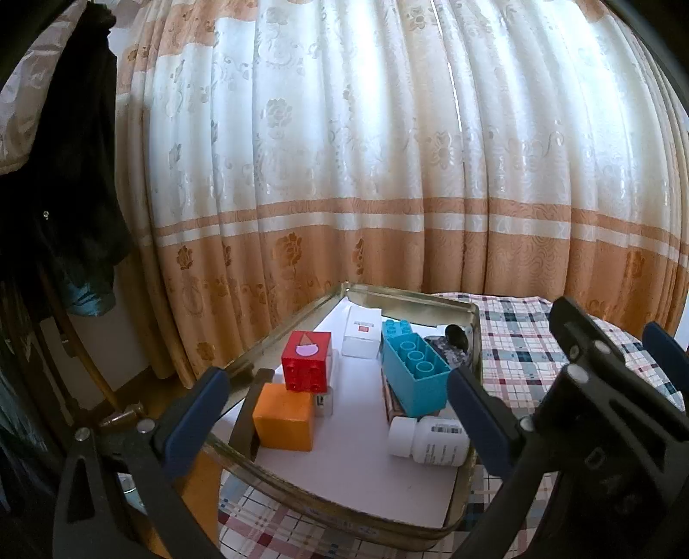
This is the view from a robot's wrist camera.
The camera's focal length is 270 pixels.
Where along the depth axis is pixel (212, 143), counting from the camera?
Depth: 556 mm.
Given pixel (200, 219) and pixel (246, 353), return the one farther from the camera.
pixel (200, 219)
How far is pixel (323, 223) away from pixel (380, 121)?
About 282 mm.
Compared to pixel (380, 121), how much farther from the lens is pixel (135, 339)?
Pixel (135, 339) sits 540 mm further back.
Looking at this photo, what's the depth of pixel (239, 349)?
Pixel (239, 349) sits about 879 mm away.
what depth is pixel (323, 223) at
About 626 mm from the camera.
